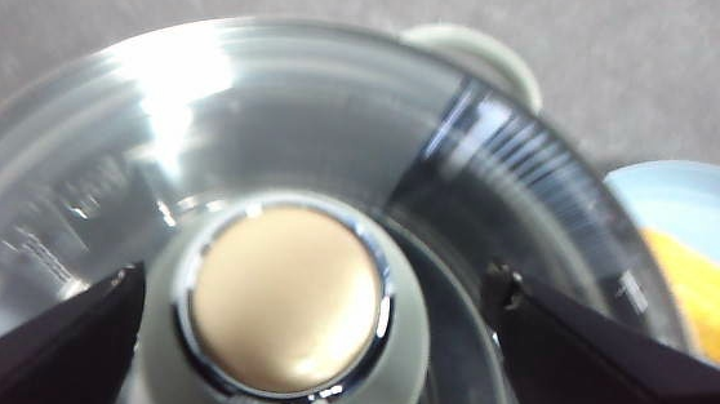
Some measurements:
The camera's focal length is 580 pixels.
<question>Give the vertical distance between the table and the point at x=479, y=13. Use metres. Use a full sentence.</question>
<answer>Relative to the table, the height of the point at x=479, y=13 is 0.000 m.</answer>
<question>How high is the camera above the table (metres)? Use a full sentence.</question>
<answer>The camera is 0.311 m above the table.</answer>
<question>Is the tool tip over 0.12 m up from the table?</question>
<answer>Yes.</answer>
